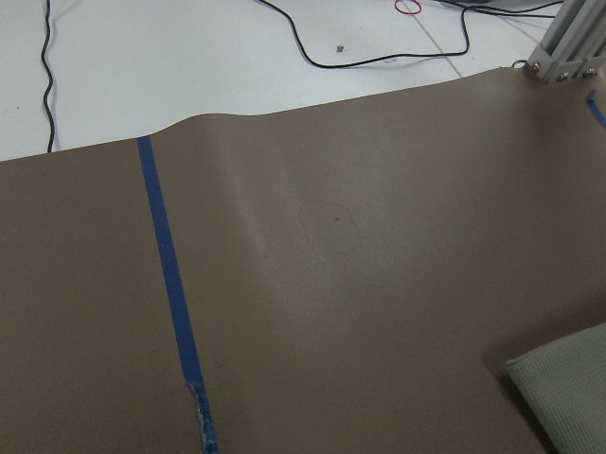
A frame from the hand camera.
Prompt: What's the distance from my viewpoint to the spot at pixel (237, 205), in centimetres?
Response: Around 32.1 cm.

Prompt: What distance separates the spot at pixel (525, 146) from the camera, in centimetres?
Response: Around 37.8 cm.

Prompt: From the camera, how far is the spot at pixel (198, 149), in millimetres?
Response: Around 344 mm.

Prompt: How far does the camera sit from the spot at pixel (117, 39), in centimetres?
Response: Around 57.2 cm.

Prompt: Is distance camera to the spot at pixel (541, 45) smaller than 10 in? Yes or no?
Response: No.

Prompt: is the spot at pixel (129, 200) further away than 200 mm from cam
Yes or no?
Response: Yes.

